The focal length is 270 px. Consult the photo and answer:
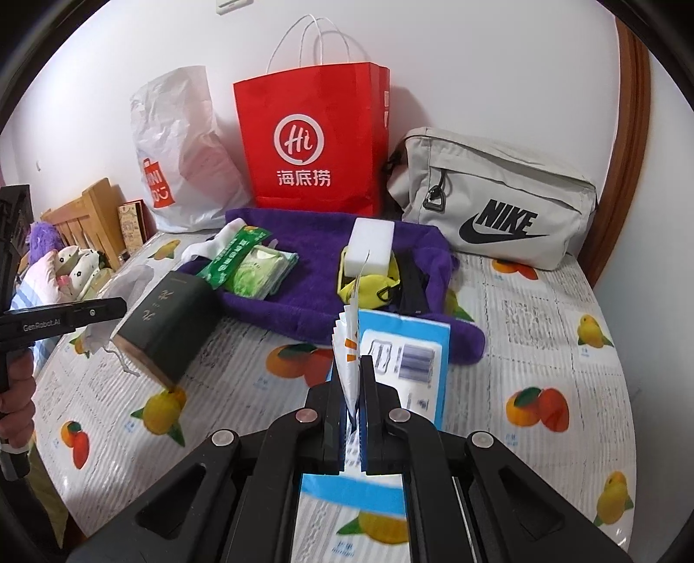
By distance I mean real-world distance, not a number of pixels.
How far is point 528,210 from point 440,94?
25.1 centimetres

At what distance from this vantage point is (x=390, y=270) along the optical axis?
0.318 meters

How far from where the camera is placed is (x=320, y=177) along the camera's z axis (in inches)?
15.26

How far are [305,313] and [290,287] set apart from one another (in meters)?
0.087

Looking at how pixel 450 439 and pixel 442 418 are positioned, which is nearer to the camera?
pixel 450 439

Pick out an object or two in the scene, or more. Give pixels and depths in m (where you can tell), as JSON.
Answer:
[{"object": "table", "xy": [542, 328], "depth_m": 0.279}, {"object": "white Miniso bag", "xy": [182, 155], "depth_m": 0.330}, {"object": "dark green box", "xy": [169, 320], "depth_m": 0.223}, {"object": "red paper bag", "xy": [317, 138], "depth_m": 0.343}, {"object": "wooden rack", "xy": [87, 220]}, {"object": "grey Nike pouch", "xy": [495, 198], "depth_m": 0.320}]

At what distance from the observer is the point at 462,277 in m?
0.351

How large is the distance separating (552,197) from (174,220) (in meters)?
0.660

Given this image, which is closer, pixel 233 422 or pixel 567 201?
pixel 233 422

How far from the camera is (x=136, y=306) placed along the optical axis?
0.321 metres

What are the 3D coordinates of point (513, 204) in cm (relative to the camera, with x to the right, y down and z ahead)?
(22.8, -12.8, 31.5)

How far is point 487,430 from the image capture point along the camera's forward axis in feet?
0.651

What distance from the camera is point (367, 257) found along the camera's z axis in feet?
0.953

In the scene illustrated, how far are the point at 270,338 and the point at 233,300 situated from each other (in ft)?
0.196

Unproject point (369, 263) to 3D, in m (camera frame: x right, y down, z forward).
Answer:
(0.018, -0.033, 0.289)

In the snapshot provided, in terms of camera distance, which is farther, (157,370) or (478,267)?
(478,267)

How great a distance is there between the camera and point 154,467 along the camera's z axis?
0.534 ft

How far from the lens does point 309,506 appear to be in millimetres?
159
